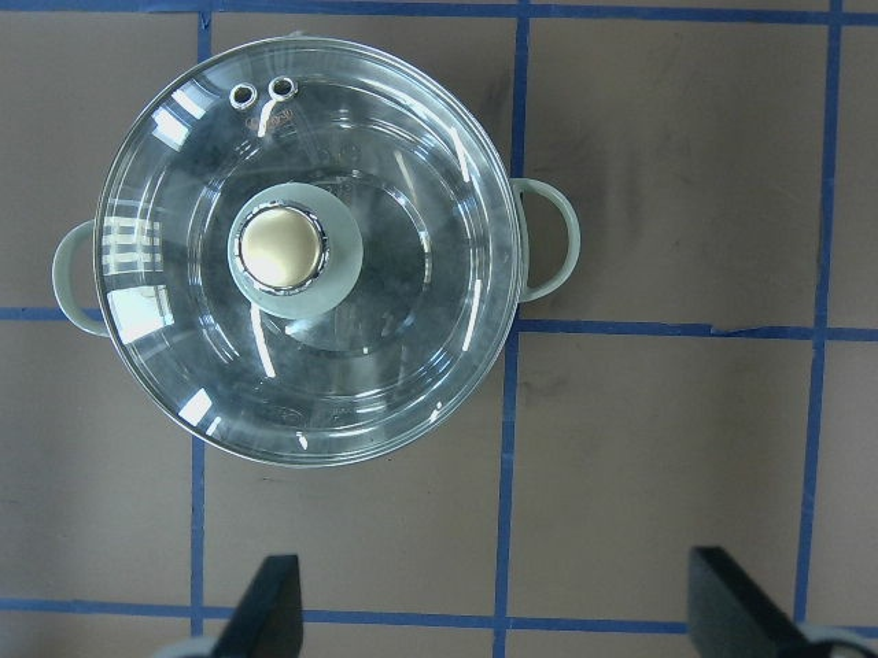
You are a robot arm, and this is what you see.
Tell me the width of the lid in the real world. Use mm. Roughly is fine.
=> 238 millimeters
